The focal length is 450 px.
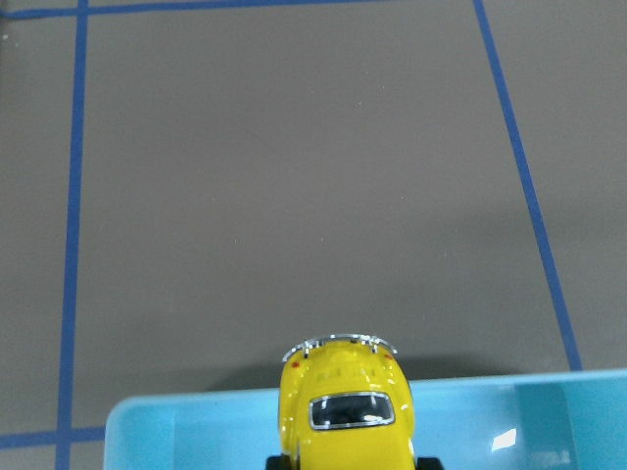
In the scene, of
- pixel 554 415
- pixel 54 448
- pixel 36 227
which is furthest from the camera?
pixel 36 227

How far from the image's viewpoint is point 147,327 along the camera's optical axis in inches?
14.13

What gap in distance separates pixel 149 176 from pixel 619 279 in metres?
0.418

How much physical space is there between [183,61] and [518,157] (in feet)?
1.080

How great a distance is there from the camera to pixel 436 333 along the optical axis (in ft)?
1.209

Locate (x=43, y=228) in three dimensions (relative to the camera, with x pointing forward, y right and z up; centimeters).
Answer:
(37.8, -22.6, 0.4)

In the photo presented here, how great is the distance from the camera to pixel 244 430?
338 millimetres

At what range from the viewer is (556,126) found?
43.2cm

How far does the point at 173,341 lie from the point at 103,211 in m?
0.128

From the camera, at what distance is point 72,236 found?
37.8 cm

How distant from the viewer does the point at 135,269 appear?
0.372 metres

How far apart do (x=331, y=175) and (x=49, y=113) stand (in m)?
0.263

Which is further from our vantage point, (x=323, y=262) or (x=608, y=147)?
(x=608, y=147)

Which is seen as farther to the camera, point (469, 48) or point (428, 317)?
point (469, 48)

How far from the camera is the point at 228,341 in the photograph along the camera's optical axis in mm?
359

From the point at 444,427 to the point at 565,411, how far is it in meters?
0.098

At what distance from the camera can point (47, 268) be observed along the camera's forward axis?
1.209 feet

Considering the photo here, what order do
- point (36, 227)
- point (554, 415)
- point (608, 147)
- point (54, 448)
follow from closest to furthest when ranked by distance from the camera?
point (54, 448)
point (554, 415)
point (36, 227)
point (608, 147)

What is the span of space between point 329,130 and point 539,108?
0.206 meters

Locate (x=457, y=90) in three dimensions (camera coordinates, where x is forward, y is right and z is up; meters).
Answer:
(0.438, 0.139, 0.139)

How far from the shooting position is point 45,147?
0.400 meters

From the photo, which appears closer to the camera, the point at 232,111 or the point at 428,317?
the point at 428,317

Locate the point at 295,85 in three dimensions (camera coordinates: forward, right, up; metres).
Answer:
(0.431, -0.017, 0.141)
